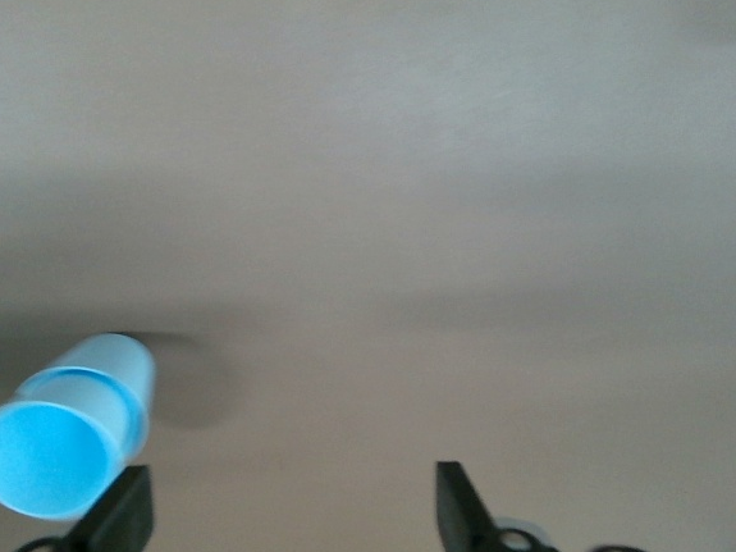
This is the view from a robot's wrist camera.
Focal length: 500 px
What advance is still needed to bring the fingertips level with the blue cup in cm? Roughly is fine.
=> 11
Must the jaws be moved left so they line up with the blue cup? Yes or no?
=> Yes
